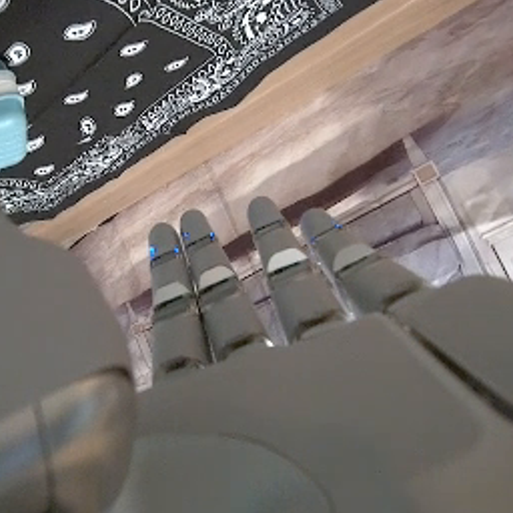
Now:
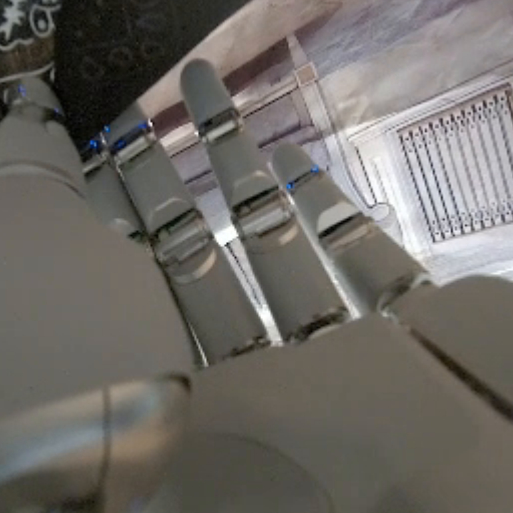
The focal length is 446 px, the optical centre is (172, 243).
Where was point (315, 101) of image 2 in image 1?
[439, 199]
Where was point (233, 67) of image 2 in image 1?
[347, 169]
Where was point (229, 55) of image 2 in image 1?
[342, 158]
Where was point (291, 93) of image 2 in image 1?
[411, 191]
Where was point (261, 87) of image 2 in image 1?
[376, 187]
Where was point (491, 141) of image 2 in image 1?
out of view
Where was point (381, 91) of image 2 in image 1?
out of view
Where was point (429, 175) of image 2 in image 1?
out of view
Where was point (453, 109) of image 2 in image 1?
out of view
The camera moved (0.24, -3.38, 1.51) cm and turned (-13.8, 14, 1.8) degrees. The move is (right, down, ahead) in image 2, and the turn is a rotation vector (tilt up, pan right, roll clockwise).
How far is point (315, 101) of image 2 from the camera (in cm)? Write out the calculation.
Same point in image 1: (439, 199)
Lens distortion: small, but non-square pixels can throw off triangulation
Depth by eye ≈ 66.3 cm
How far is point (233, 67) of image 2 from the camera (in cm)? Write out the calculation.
Same point in image 1: (347, 169)
Lens distortion: small, but non-square pixels can throw off triangulation
Depth by eye ≈ 69.7 cm
